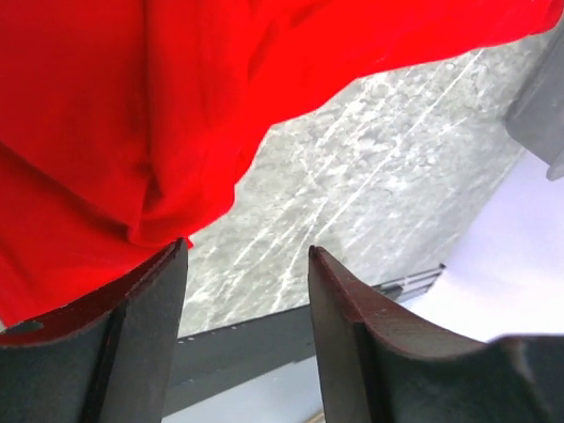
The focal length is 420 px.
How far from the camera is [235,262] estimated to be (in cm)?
34.4

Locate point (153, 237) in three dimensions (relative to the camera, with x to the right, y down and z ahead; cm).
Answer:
(-6.6, 1.3, 21.2)

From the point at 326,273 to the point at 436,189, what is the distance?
48.0 cm

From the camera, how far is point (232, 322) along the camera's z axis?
405 mm

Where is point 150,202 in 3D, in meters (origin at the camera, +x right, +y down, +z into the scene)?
(-0.065, -0.004, 0.204)

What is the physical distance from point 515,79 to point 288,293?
1.197 feet

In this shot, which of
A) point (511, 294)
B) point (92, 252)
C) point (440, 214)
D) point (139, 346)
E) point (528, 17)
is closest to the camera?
point (139, 346)

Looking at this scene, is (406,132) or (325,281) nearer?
(325,281)

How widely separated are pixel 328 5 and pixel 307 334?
44.8 cm

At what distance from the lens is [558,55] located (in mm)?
499

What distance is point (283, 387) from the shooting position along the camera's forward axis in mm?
643

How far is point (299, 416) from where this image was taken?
842 mm

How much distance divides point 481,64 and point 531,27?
0.051m

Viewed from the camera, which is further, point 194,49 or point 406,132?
point 406,132

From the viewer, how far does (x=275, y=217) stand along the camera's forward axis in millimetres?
342

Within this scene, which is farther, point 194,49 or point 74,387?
point 194,49

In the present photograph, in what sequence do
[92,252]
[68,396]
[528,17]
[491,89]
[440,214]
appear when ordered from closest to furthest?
[68,396], [92,252], [528,17], [491,89], [440,214]

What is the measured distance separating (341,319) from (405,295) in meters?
0.738

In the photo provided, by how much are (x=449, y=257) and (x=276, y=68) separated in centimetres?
74.8

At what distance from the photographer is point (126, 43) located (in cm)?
15.9

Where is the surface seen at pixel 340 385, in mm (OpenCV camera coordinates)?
(12, 36, 87)

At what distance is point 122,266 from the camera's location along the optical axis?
0.693 ft

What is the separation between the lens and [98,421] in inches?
2.79
